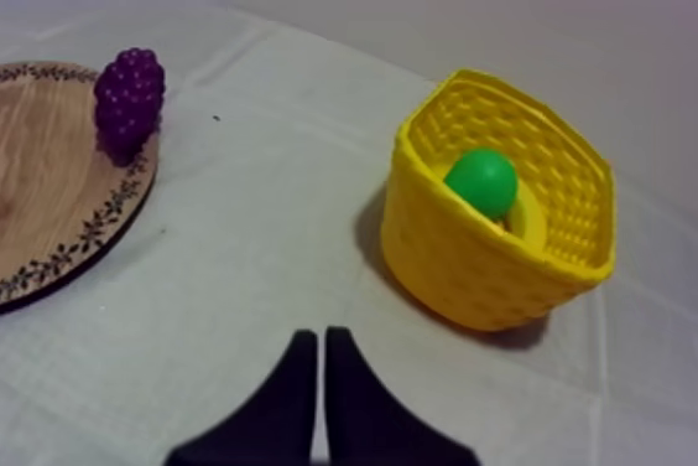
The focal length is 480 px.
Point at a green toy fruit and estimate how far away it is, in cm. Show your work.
Position in the image: (480, 179)
Endpoints: (460, 158), (513, 201)
Size in pixels = sqrt((513 - 460)^2 + (201 - 158)^2) = 68 px
Physical size ≈ 6.1 cm
Distance = focal length * physical size / size in pixels = 480 * 6.1 / 68 = 43.1 cm
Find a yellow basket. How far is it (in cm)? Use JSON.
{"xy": [489, 276], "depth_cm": 29.4}
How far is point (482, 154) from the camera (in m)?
0.41
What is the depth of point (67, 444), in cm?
21.4
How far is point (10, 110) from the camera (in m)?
0.36
